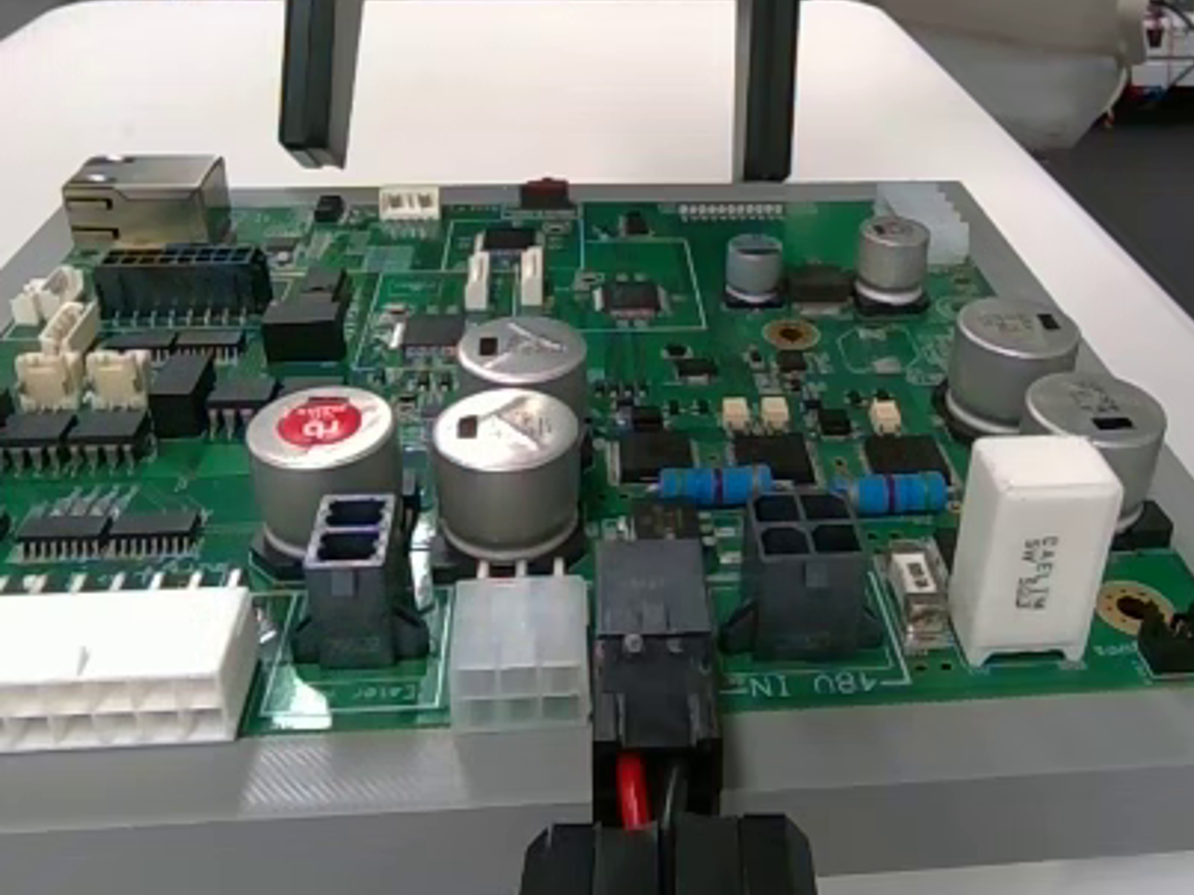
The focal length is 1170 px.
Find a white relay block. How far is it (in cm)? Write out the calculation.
Position in the image: (1023, 543)
Edge pixels: (1016, 655), (1053, 435)
Apparent size = √((1053 − 1016)² + (655 − 435)²) = 223 px
True size ≈ 2.6 cm
Depth = focal length × true size / apparent size = 1170 × 2.6 / 223 = 13.6 cm
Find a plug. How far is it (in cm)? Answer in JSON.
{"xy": [653, 638], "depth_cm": 11.7}
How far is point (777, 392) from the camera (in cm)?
18.1
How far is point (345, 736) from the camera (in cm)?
12.1
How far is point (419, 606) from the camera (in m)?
0.138
